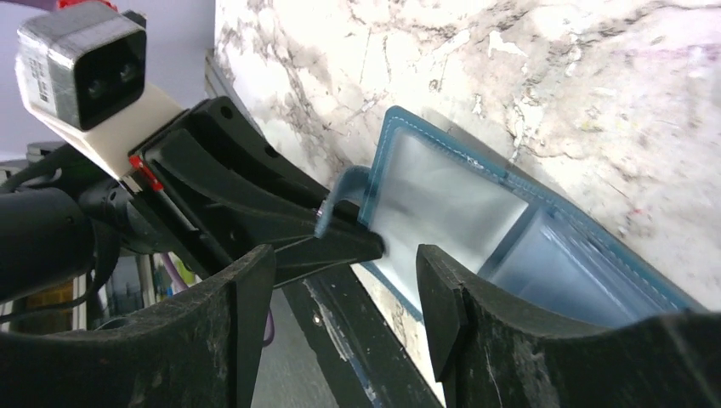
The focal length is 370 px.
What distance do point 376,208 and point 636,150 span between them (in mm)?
117

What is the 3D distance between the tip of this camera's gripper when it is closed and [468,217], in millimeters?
55

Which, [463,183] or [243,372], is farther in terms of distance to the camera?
[463,183]

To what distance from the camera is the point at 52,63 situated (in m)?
0.145

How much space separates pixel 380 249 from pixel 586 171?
0.108 meters

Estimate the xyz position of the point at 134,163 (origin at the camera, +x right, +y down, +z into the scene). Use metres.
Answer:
(-0.109, -0.020, 0.175)

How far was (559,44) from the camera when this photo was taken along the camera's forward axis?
5.07 inches

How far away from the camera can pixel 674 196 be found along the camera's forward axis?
0.350 feet

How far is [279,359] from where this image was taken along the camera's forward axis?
45.4 cm

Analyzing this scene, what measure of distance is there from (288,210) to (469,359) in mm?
129

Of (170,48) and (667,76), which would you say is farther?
(170,48)

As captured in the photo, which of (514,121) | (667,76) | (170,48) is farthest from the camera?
(170,48)

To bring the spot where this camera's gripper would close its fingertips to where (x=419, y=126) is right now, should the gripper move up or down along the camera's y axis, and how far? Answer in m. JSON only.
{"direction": "up", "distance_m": 0.055}

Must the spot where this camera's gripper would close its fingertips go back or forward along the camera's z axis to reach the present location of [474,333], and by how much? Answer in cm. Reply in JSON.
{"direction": "back", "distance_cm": 6.8}

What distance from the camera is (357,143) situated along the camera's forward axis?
0.247 metres

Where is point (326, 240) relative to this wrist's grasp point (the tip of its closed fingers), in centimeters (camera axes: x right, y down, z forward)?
(-1.3, 0.0, 4.8)

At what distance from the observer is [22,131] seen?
1.712 ft

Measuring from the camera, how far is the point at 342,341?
11.76 inches

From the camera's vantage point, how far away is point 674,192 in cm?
10.6

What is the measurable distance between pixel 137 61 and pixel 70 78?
0.106ft

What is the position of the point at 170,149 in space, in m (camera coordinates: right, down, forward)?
(-0.090, -0.027, 0.171)

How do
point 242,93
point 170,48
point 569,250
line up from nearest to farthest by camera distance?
1. point 569,250
2. point 242,93
3. point 170,48

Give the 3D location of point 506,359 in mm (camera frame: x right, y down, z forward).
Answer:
(24, 26, 62)

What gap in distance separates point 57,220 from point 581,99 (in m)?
0.257

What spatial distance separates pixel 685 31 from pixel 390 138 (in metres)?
0.110

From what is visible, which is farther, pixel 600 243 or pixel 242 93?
pixel 242 93

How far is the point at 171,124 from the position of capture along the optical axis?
19.1cm
